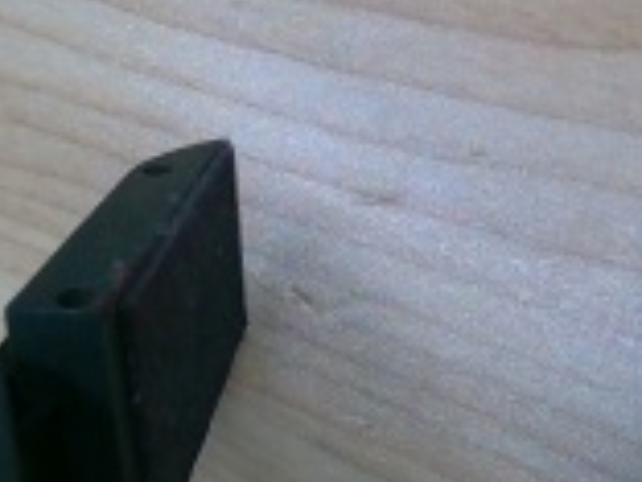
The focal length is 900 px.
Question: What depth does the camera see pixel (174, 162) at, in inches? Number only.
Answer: 4

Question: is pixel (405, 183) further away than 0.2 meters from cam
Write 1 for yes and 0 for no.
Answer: 0

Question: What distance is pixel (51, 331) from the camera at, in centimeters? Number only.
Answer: 7

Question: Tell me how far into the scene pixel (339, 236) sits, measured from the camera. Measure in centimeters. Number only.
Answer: 12

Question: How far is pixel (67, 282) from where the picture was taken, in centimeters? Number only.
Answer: 7

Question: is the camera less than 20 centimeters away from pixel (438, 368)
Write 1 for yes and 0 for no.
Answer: 1

